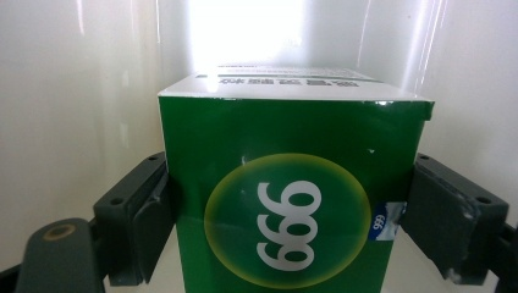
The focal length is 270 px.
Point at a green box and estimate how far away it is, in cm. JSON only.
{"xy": [292, 139], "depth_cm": 7.3}
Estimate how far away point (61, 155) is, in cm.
15.6
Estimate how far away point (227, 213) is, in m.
0.081
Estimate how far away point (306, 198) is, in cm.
7.9
